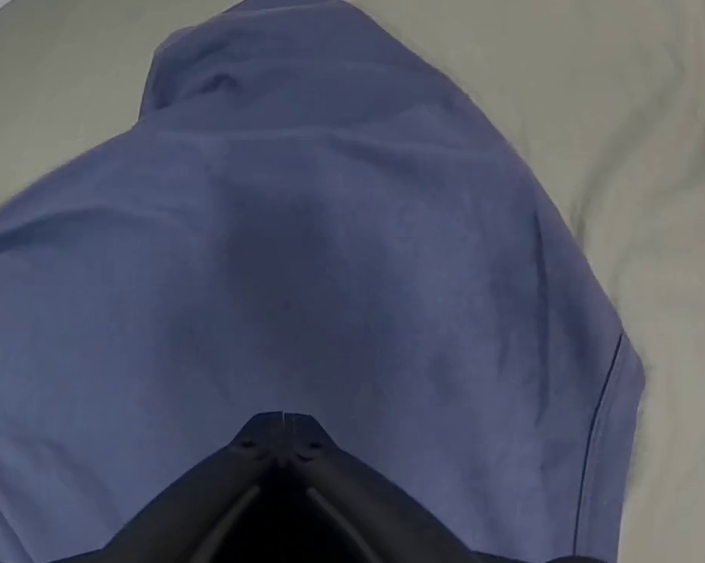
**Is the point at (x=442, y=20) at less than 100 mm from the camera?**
Nope

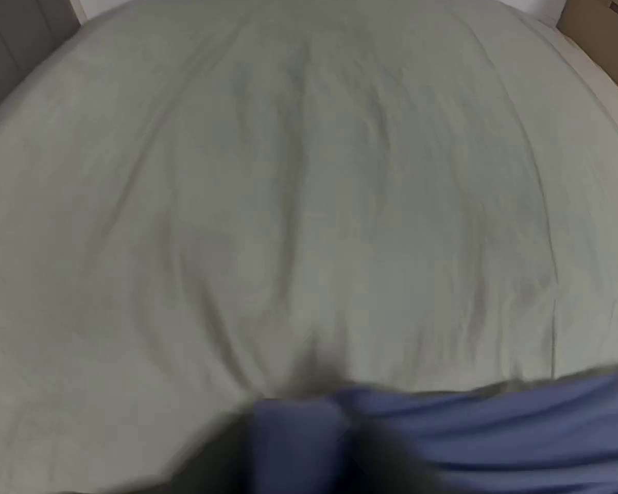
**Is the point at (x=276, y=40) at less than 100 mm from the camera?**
Nope

